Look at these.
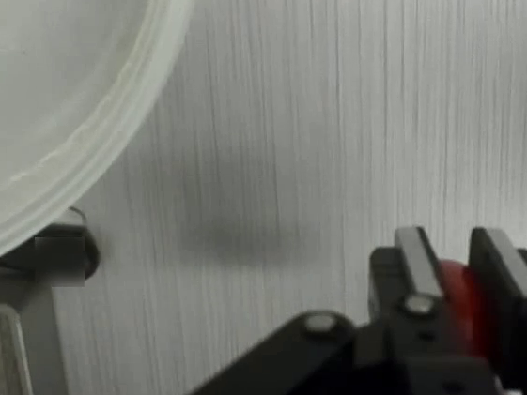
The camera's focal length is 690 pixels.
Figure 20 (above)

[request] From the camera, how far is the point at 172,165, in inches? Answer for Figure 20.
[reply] 11.7in.
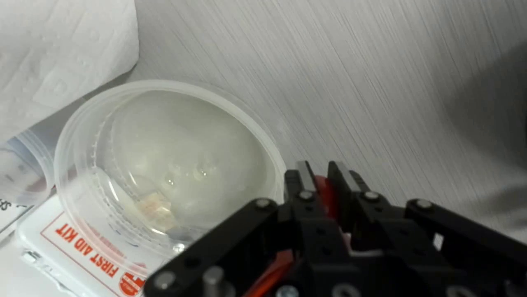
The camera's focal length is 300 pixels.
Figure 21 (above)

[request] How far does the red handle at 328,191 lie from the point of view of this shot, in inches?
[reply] 6.3in.
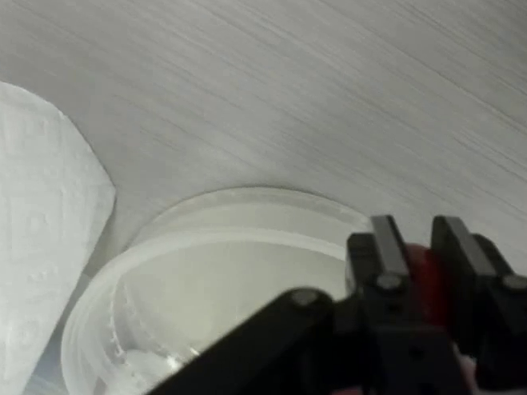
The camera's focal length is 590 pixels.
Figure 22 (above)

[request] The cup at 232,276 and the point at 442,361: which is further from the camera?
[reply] The cup at 232,276.
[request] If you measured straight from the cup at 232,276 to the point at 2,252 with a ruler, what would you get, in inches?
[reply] 6.4in.
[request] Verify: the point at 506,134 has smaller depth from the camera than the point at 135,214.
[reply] Yes.
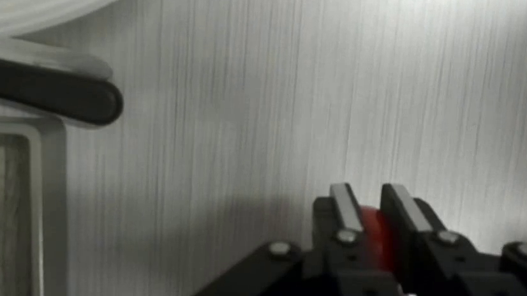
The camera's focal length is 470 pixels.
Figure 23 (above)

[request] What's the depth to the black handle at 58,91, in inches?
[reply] 8.2in.
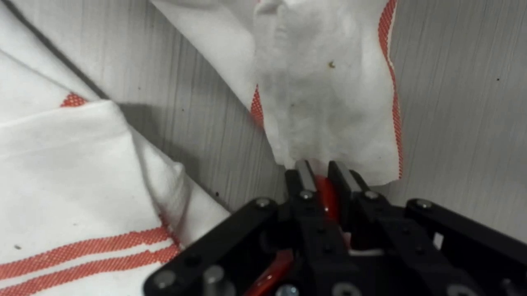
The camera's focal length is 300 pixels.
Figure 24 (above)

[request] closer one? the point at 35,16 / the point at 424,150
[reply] The point at 35,16.
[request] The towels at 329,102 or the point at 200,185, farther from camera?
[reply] The point at 200,185.
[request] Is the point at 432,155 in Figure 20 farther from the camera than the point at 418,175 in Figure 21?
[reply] No.
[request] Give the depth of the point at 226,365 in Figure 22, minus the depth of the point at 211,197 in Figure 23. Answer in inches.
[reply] -5.0in.
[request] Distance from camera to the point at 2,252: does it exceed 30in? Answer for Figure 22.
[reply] No.
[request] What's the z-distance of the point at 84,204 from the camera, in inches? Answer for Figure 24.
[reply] 6.1in.
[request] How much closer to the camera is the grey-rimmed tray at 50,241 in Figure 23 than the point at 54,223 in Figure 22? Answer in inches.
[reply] 5.2in.
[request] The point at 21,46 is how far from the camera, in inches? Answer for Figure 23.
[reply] 8.4in.
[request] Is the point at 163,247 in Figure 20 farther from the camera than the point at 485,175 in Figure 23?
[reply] Yes.
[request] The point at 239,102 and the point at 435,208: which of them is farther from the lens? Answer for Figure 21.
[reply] The point at 239,102.
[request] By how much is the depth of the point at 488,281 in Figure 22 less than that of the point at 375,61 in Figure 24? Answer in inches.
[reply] 1.1in.
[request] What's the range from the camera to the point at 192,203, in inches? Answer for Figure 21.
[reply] 16.7in.
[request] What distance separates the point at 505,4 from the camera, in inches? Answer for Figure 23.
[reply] 8.9in.
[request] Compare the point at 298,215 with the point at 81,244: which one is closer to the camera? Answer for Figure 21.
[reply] The point at 298,215.
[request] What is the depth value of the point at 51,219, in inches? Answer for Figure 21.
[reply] 14.8in.
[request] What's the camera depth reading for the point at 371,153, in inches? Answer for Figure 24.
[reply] 7.1in.
